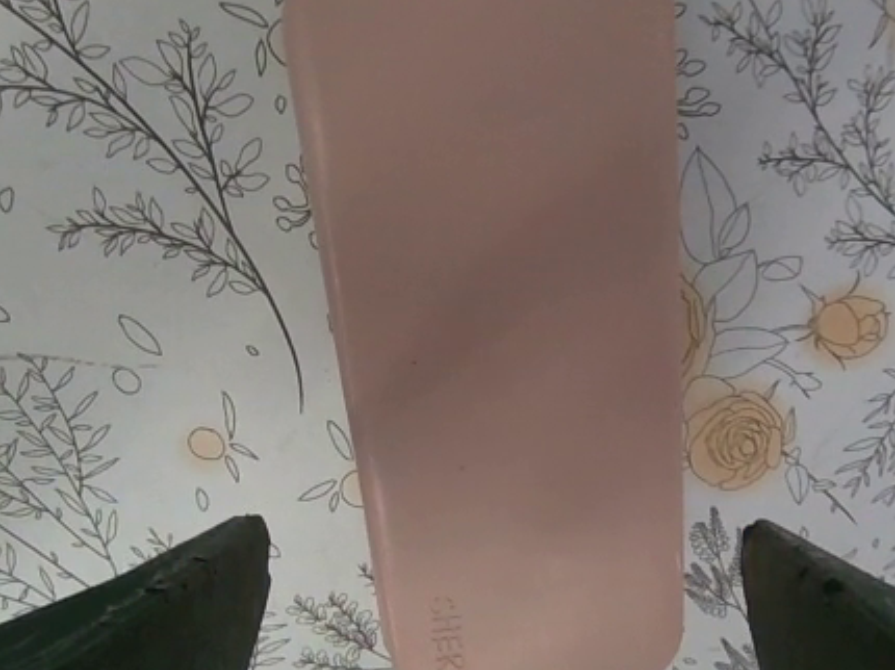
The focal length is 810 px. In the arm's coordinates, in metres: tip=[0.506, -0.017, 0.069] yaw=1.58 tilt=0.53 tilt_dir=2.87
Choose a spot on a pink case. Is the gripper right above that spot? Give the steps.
Pink case: at (481, 67)
Spot straight below the gripper: (485, 486)
Offset right in the picture: about 0.000 m
Offset up in the picture: about 0.080 m
Picture right, in the arm's axes = (cos(yaw), sin(yaw)) = (cos(1.58), sin(1.58)) = (-0.009, 1.000)
Picture up, in the arm's axes = (-sin(yaw), cos(yaw)) = (-1.000, -0.009)
Move = offset right * picture right + offset up * picture up = 0.000 * (-0.009, 1.000) + 0.080 * (-1.000, -0.009) = (-0.080, -0.001) m
Goal = tip + move = (0.506, -0.017) + (-0.080, -0.001) = (0.426, -0.018) m
Length of the move = sqrt((-0.080)^2 + (-0.001)^2) = 0.080 m
Lined up (within 0.02 m)? 0.080 >= 0.02, so no
